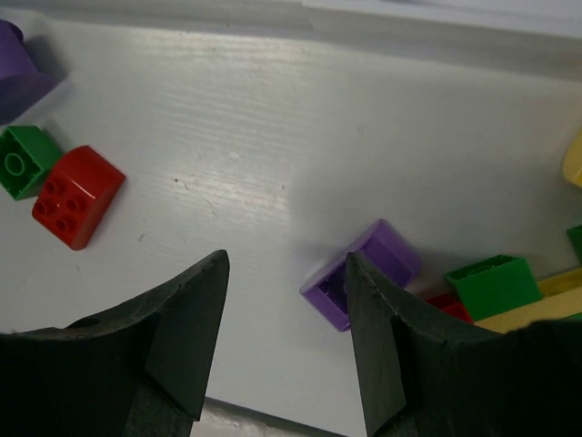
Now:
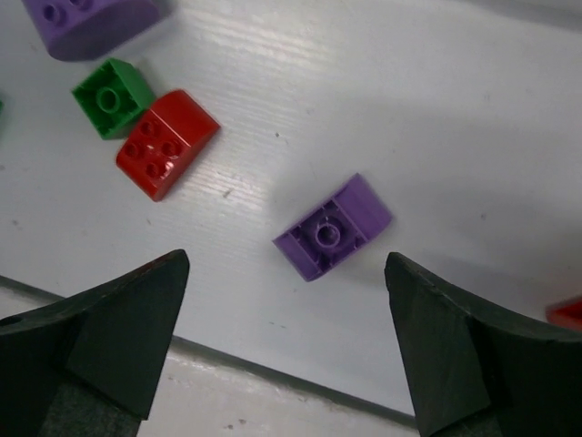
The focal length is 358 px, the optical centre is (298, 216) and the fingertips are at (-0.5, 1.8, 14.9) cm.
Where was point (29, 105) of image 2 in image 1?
out of view
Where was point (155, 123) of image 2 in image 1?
[58, 182]
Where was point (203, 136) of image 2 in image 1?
[108, 187]
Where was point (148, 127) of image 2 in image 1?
[53, 186]
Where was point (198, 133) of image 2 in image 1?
[104, 185]
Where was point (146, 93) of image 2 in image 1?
[52, 152]
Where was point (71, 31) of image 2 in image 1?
out of view
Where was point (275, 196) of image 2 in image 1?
[184, 236]
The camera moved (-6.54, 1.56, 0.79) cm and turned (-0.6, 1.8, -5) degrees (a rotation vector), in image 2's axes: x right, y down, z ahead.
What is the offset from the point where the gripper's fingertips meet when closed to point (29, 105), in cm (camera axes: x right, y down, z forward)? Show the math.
In image 1: out of view, so can't triangulate
Depth by eye: about 22.5 cm
Right of the camera: about -17.2 cm
Down from the camera: about -7.1 cm
Offset = (right, down, depth) - fingertips = (-17.2, -7.1, 22.5) - (-0.5, 1.8, 14.9) = (-16.7, -8.9, 7.6) cm
Between the fingers? no
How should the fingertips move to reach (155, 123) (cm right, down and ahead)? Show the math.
In image 1: (58, 182)
Lens distortion: small
With the camera's turn undone = (58, 182) rotated by (0.6, -1.8, 5) degrees = (45, 156)
Parallax in x = 45 - 155 = -110 px
Pixels from centre = 45 - 298 = -253 px
Depth = (focal length * move right - pixels from centre * move ahead) / parallax = (358 * (-6.54) - (-253) * 0.79) / (-110) = (-2341.32 - (-199.87)) / (-110) = -2141.45 / (-110) = 19.5 cm
Right of the camera = (x - centre x) * depth / focal length = (155 - 298) * 19.5 / 358 = -7.8 cm
Down from the camera = (y - centre y) * depth / focal length = (123 - 216) * 19.5 / 358 = -5.1 cm
Offset = (right, down, depth) - fingertips = (-7.8, -5.1, 19.5) - (-0.5, 1.8, 14.9) = (-7.3, -6.9, 4.6) cm
Between the fingers? no
